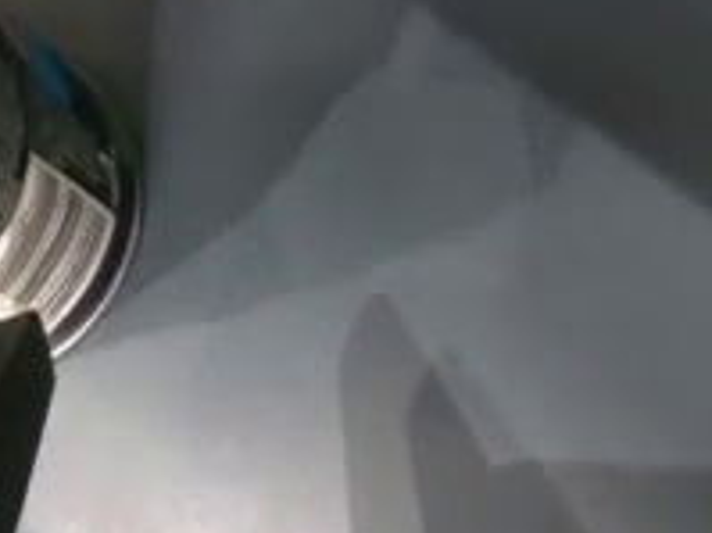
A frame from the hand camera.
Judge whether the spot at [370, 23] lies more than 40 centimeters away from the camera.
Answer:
No.
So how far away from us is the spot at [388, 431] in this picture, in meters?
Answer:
0.223 meters.
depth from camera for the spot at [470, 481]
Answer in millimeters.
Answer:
218 millimeters.
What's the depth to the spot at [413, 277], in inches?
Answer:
9.1 inches.
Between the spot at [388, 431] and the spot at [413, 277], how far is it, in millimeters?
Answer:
31 millimeters.
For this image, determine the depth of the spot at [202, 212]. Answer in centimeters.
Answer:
24.3 centimeters.
